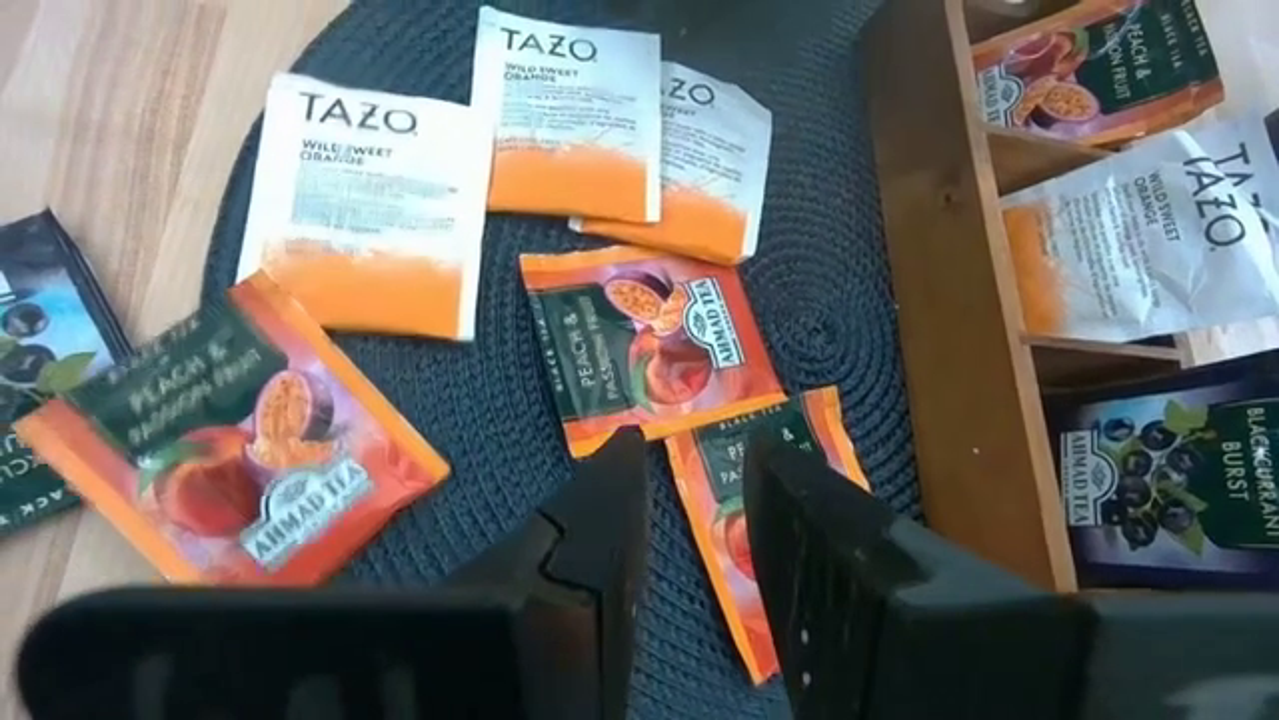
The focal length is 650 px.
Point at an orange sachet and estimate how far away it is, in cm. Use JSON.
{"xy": [236, 449], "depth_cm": 16.5}
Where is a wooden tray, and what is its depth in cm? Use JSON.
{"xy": [952, 161], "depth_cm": 22.6}
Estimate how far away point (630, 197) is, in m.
0.217
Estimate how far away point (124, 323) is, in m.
0.173
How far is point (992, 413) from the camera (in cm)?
19.9
